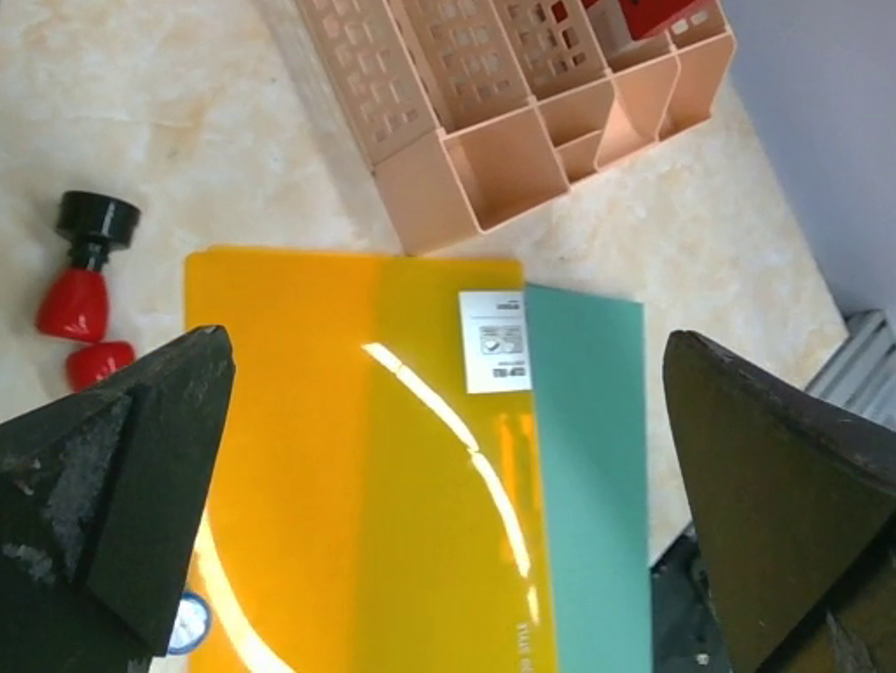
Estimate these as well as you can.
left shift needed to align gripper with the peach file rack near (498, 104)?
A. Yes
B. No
B
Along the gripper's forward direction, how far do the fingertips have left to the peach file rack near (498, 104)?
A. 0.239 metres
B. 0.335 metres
B
